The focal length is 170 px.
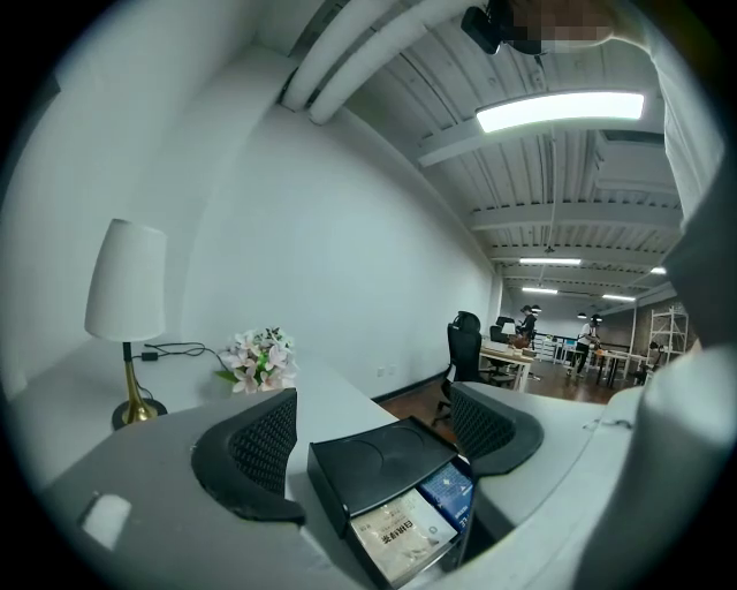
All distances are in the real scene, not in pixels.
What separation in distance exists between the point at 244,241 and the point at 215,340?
0.558 m

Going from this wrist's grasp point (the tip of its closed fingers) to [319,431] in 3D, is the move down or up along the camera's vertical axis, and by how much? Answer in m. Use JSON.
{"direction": "down", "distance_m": 0.271}

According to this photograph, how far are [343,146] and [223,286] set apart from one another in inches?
50.01

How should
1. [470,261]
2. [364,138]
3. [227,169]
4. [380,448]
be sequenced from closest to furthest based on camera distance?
[380,448]
[227,169]
[364,138]
[470,261]

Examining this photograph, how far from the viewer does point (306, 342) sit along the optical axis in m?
1.103

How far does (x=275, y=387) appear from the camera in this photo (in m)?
0.340

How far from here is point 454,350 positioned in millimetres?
1490

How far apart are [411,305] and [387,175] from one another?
1288mm

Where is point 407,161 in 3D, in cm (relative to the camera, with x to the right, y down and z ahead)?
(35.1, -128.5, 140.7)

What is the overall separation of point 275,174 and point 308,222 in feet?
1.189

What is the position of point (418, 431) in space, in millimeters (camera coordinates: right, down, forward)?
(102, 289, 307)

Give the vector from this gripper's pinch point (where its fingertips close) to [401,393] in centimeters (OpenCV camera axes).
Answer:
(35.7, 110.7, 177.3)

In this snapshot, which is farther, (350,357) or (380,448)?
(350,357)

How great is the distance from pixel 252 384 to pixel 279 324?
734 mm

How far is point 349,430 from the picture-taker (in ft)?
1.212

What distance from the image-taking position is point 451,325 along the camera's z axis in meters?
1.476

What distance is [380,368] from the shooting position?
1600 millimetres

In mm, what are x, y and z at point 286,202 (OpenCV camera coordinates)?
(-507, -564, 913)

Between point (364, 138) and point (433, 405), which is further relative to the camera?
point (433, 405)

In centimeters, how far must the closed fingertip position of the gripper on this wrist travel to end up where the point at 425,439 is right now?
31.5

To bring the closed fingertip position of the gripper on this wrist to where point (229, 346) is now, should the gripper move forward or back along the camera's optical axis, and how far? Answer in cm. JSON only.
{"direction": "forward", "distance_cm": 22.8}

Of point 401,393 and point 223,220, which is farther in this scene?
point 401,393

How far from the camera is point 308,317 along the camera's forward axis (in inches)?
43.06

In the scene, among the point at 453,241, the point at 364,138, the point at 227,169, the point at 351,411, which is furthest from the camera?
the point at 453,241

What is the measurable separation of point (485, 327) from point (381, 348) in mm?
3626

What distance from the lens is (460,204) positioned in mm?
2160

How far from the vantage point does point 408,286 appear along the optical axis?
171.1cm
